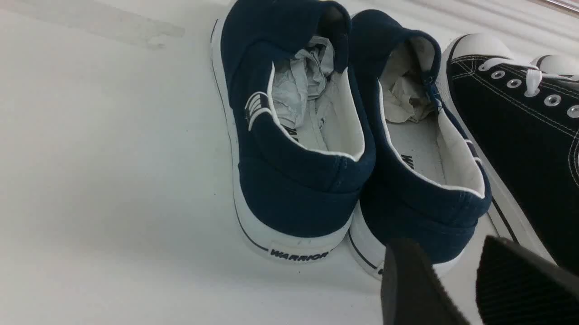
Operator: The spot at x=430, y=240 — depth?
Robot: approximately 19.8 centimeters
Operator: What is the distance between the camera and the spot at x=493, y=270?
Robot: approximately 10.6 centimeters
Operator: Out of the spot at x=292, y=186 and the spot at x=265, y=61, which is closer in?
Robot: the spot at x=292, y=186
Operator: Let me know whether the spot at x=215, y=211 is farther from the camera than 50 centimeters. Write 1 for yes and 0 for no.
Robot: 0
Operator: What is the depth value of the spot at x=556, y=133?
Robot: approximately 26.7 centimeters
